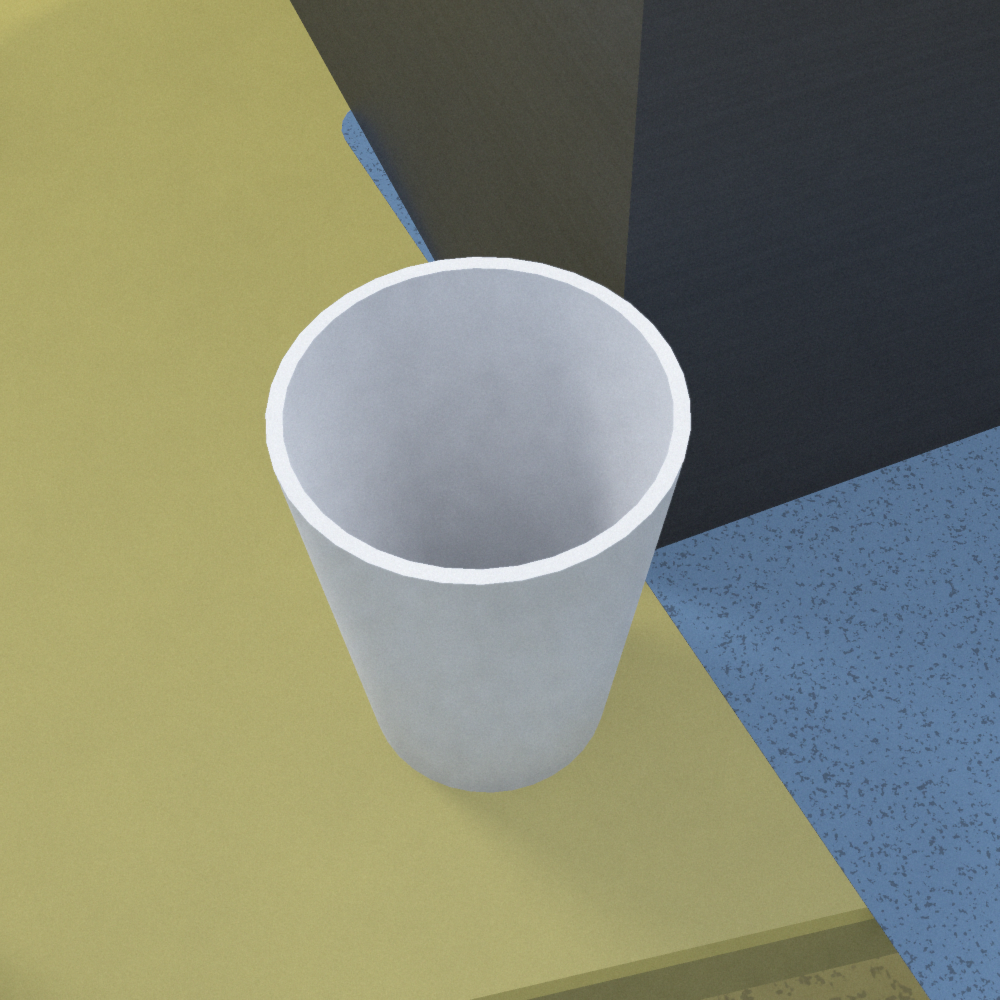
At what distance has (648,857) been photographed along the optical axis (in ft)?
1.121

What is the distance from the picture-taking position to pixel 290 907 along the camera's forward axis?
0.336 meters

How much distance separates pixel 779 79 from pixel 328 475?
114 millimetres

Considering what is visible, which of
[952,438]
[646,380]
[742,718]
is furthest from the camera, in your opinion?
[952,438]

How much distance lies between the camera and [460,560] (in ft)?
1.211

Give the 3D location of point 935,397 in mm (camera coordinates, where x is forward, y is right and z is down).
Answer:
(387, 106, -25)

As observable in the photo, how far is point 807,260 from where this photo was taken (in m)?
0.326

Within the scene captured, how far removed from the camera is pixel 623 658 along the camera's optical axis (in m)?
0.371

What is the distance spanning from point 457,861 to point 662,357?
0.120 metres

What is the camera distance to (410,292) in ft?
1.016

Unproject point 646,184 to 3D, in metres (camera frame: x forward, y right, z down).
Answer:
(0.290, 0.027, -0.057)

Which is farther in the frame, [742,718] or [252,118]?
[252,118]

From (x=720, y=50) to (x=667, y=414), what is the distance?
0.212ft

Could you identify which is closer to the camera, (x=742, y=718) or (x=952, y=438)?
(x=742, y=718)

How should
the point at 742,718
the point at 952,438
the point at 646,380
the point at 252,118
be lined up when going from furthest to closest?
the point at 252,118 > the point at 952,438 > the point at 742,718 > the point at 646,380

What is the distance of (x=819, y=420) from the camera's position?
374mm

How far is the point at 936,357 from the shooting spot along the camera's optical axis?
0.374 m

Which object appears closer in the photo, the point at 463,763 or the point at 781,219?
the point at 781,219

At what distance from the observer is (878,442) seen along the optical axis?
39.3cm

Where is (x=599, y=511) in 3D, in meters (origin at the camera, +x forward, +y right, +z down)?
(0.339, 0.021, 0.002)

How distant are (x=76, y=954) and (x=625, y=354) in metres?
0.167

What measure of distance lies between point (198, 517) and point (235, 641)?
0.126ft

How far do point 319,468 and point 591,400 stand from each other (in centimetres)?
5.6
